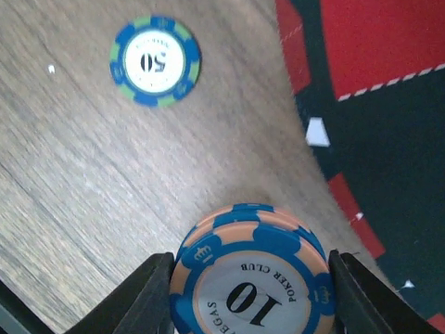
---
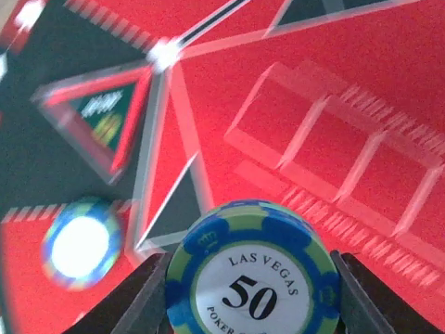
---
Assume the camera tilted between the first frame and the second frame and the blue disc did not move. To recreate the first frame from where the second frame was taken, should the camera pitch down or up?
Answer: down
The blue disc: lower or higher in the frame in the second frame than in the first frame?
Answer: lower
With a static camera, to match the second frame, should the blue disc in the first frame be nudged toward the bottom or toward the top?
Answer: toward the bottom
